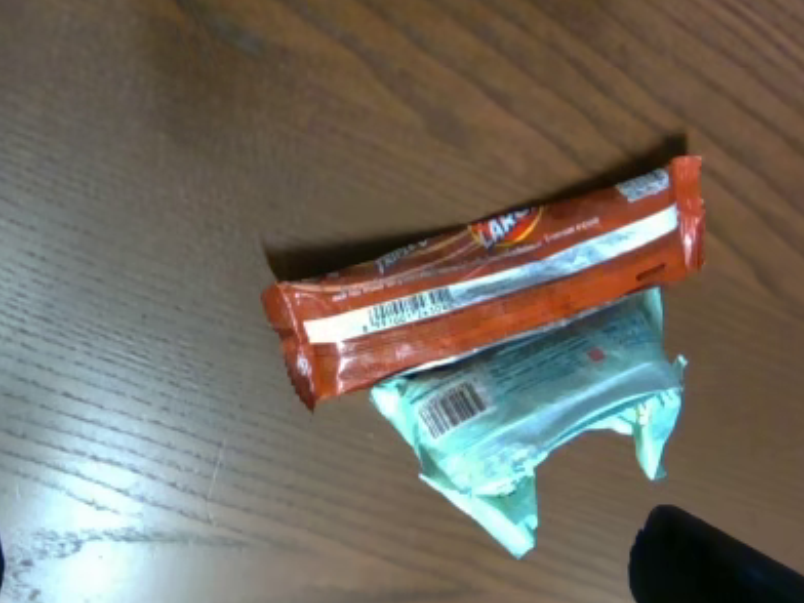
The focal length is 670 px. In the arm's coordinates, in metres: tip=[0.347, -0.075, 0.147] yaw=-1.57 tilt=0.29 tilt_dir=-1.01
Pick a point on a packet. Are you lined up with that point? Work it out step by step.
Packet: at (487, 411)
Going straight down, the gripper lands at: (203, 274)
Offset right in the picture: about 0.098 m
Offset up in the picture: about -0.048 m
Picture right, in the arm's axes = (cos(yaw), sin(yaw)) = (cos(-1.57), sin(-1.57)) = (0.001, -1.000)
Picture up, in the arm's axes = (-sin(yaw), cos(yaw)) = (1.000, 0.001)
Move = offset right * picture right + offset up * picture up = 0.098 * (0.001, -1.000) + (-0.048) * (1.000, 0.001) = (-0.048, -0.098) m
Target = tip + move = (0.347, -0.075) + (-0.048, -0.098) = (0.299, -0.173) m
Distance to move = sqrt((-0.048)^2 + (-0.098)^2) = 0.109 m
Lined up (within 0.02 m)? 0.109 >= 0.02, so no
